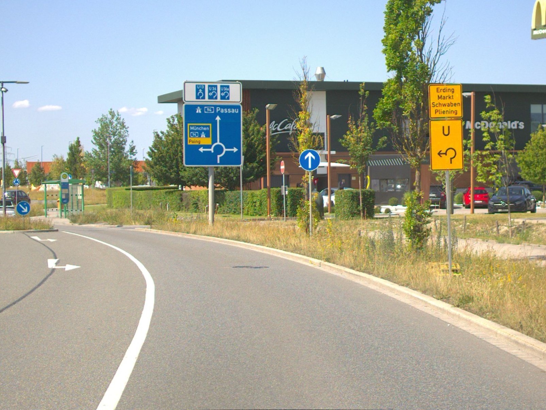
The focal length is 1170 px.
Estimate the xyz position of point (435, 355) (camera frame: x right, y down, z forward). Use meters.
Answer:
(1.55, 1.42, 11.09)

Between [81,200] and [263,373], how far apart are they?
223 feet

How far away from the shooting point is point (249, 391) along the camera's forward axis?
9059mm

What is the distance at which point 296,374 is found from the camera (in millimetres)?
9957

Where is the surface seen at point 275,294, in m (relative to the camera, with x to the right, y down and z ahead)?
(0.04, 1.36, 17.99)

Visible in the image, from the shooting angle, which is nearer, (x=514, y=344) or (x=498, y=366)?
(x=498, y=366)

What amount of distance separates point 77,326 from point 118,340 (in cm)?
157

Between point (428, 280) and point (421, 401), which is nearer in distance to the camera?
point (421, 401)

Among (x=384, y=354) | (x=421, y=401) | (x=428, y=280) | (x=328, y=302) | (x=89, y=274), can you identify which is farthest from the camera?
(x=89, y=274)

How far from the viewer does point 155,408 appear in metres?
8.30

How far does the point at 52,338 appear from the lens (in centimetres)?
1229

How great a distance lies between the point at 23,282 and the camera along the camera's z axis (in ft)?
66.8

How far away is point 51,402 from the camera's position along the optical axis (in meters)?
8.55

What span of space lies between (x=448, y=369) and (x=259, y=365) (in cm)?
166

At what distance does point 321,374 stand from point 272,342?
214 cm

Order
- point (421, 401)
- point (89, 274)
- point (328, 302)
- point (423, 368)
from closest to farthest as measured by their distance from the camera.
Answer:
point (421, 401) → point (423, 368) → point (328, 302) → point (89, 274)

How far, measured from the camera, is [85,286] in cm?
1945

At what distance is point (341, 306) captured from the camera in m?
16.0

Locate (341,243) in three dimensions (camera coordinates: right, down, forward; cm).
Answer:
(166, 92, 2840)

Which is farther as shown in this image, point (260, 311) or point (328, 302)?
point (328, 302)

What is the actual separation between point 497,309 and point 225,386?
559cm

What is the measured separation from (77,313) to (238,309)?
214 cm

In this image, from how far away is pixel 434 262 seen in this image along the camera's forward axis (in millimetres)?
21653
